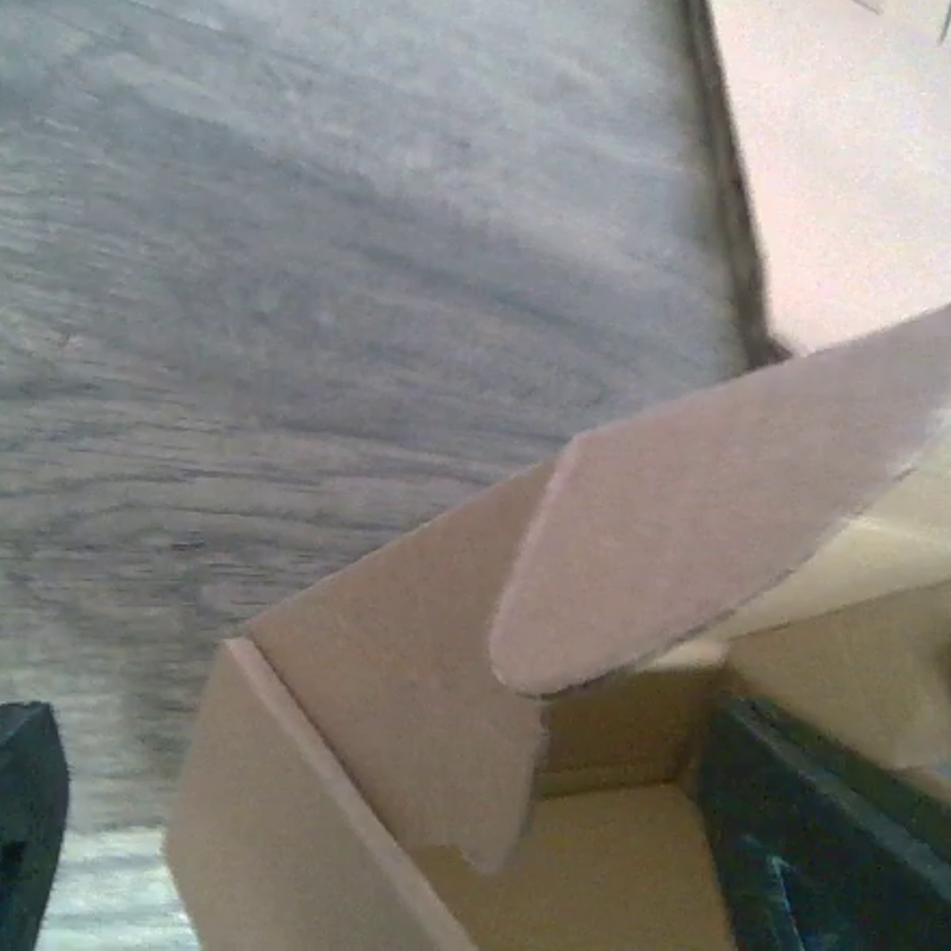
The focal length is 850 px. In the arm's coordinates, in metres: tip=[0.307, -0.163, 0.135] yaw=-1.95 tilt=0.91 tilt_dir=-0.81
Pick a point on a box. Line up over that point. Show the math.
Box: at (446, 741)
Spot straight below the gripper: (189, 757)
Offset right in the image: about 0.016 m
Offset up in the image: about 0.001 m
Image right, in the arm's axes = (cos(yaw), sin(yaw)) = (cos(-1.95), sin(-1.95)) = (-0.370, -0.929)
Image up, in the arm's axes = (-sin(yaw), cos(yaw)) = (0.929, -0.370)
Move = offset right * image right + offset up * image up = 0.016 * (-0.370, -0.929) + 0.001 * (0.929, -0.370) = (-0.005, -0.015) m
New position = tip + move = (0.307, -0.163) + (-0.005, -0.015) = (0.302, -0.178) m
Length of the move = sqrt((-0.005)^2 + (-0.015)^2) = 0.016 m
Already lined up (within 0.02 m)? 0.016 < 0.02, so yes
